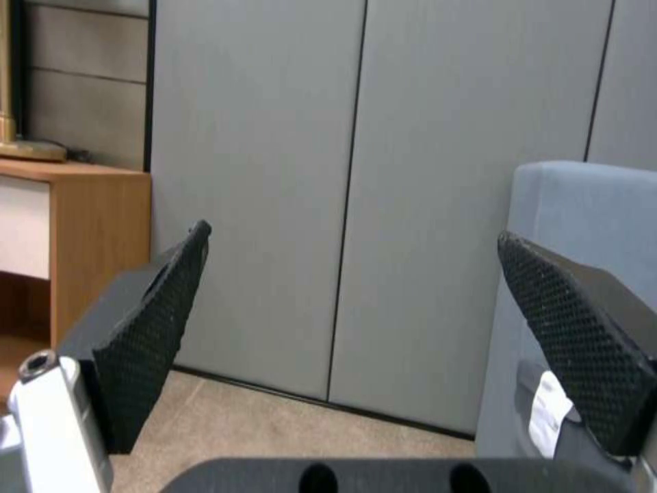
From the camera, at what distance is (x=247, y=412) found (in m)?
0.844

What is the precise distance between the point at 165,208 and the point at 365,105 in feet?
1.898

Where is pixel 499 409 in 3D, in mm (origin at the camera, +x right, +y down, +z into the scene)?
(364, 263, 716)

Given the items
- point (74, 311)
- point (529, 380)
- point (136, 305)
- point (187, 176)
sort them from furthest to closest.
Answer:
point (187, 176) → point (74, 311) → point (529, 380) → point (136, 305)

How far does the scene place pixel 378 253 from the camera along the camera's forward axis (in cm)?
85.7

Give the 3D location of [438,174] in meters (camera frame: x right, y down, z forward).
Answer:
(0.264, -0.132, 0.816)

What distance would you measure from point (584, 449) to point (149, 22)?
3.590 feet

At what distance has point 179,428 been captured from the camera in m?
0.756

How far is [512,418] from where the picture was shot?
2.110 ft

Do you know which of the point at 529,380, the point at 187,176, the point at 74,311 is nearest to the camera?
the point at 529,380

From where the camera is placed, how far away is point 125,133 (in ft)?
2.969

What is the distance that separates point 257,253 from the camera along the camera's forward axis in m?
0.898

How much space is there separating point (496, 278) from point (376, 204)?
326 mm

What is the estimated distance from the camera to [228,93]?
2.823 feet

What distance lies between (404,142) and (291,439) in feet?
1.971

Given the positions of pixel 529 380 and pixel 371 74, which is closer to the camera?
pixel 529 380

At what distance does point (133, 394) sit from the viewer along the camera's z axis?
83 mm

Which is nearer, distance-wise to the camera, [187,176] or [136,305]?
[136,305]

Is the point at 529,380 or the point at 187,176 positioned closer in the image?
the point at 529,380

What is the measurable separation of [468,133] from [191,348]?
33.60 inches

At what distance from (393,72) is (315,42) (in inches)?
7.87

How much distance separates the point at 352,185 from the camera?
0.847 metres

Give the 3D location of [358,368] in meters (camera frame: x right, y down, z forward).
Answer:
(0.077, 0.243, 0.898)
